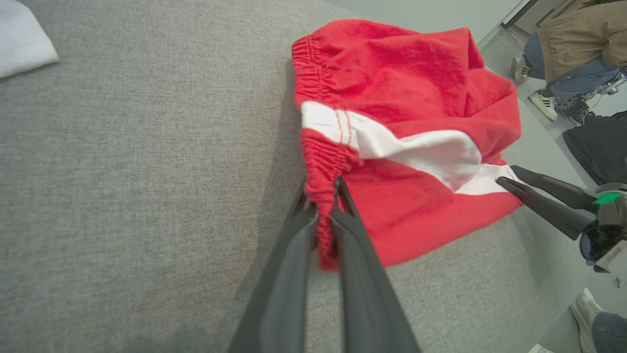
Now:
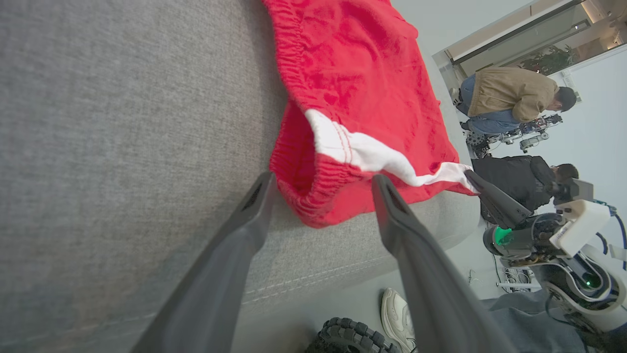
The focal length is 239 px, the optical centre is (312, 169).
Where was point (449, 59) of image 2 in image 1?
[500, 25]
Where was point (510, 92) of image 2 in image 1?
[590, 38]
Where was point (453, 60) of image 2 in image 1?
[504, 23]
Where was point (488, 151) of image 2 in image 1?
[587, 110]
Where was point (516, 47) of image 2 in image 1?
out of view
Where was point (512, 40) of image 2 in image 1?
out of view
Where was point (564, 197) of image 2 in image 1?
out of view
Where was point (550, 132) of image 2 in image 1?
out of view
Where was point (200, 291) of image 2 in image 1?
on the gripper
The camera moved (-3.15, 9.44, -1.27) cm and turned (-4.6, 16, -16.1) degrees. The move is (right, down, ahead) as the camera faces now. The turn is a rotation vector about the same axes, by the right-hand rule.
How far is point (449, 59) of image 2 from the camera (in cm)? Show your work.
Same point in image 1: (500, 25)
Lens distortion: too large to triangulate
Depth by eye ≈ 300.2 cm
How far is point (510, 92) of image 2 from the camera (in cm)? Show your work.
Same point in image 1: (590, 38)
Lens distortion: too large to triangulate
Depth by eye ≈ 163.5 cm
